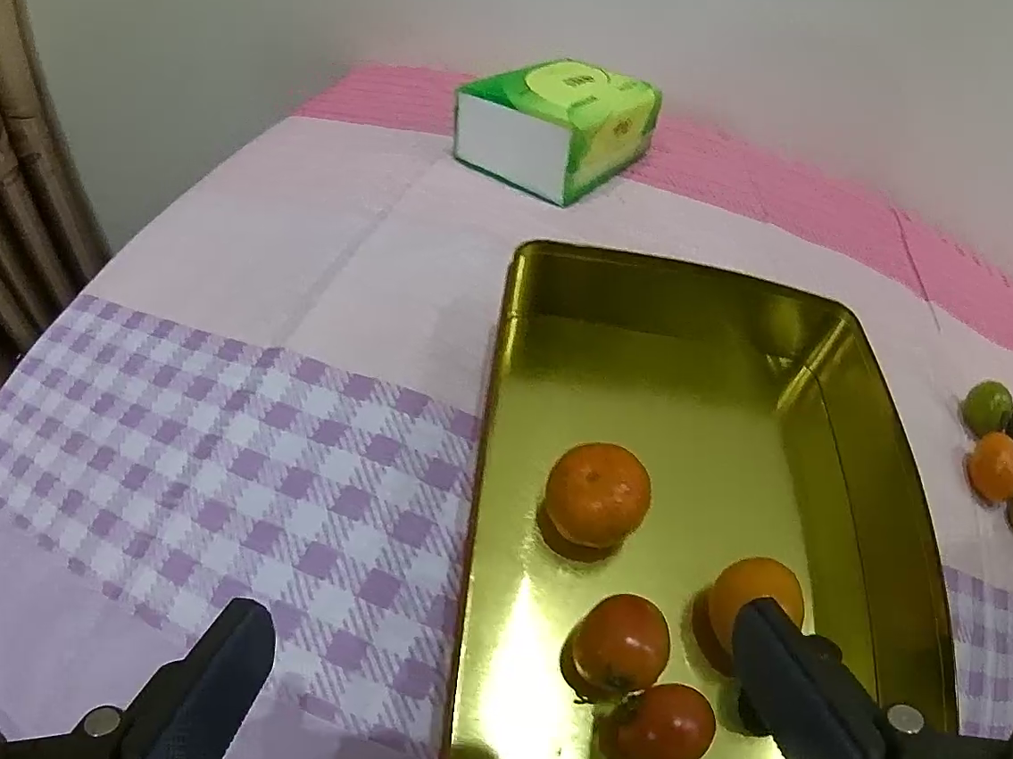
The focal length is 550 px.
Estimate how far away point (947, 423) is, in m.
0.27
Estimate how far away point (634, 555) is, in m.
0.21
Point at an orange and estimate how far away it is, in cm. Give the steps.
Location: (598, 483)
Opposite edges: (556, 527), (638, 459)
Size in pixels = sqrt((638 - 556)^2 + (527 - 459)^2) = 107 px
Real size ≈ 3.8 cm
Distance from the camera = focal length * real size / size in pixels = 550 * 3.8 / 107 = 19.5 cm
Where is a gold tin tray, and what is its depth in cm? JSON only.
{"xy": [747, 391], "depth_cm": 25.6}
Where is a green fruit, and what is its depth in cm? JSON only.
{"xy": [975, 411], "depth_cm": 25.5}
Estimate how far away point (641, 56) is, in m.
0.40
